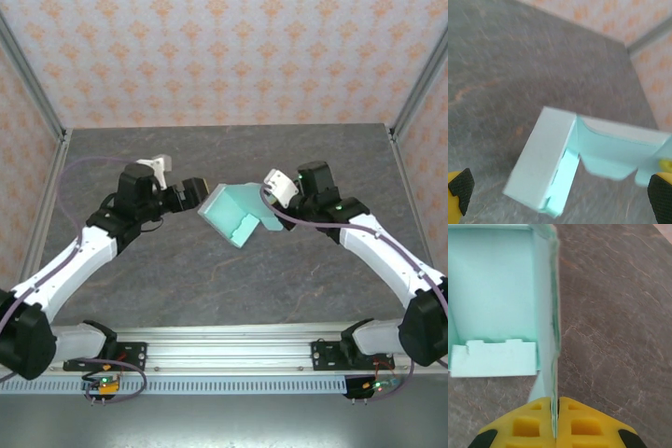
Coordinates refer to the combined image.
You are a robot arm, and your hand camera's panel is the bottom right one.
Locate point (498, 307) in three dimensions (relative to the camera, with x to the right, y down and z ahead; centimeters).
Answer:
(-6.8, -3.2, 21.3)

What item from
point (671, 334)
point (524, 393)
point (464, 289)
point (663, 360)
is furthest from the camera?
point (671, 334)

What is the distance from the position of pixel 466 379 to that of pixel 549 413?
206mm

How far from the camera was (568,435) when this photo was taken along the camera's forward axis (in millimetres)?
61

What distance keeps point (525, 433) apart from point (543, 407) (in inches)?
0.47

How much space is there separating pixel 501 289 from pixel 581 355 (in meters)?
0.151

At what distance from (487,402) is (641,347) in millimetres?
248

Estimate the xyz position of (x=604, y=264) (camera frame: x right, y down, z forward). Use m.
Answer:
(0.082, -0.132, 0.360)

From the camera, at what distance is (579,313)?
0.315 m

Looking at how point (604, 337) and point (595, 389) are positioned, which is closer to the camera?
point (595, 389)

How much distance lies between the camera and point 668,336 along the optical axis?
34.5 centimetres

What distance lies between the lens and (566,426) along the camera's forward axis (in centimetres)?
6.6

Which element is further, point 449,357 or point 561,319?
point 561,319

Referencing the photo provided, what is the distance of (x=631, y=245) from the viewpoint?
394 millimetres

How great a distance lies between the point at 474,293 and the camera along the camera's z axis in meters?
0.201

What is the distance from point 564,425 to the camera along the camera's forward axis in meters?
0.066

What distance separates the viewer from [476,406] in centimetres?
23.7
